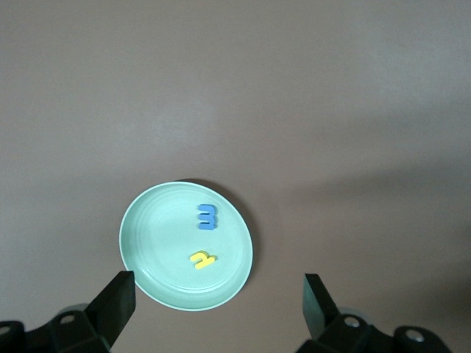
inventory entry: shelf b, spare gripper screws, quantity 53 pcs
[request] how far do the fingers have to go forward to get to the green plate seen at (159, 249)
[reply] 273 mm
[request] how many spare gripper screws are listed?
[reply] 53 pcs
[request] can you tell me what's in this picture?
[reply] a round mint-green plate with a small blue piece and a small yellow piece on it sits on a plain greyish surface, with two black gripper fingers at the bottom of the view.
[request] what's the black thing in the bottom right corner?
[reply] a gripper finger
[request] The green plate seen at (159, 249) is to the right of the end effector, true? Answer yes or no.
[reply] No
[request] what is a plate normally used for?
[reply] serving or holding food
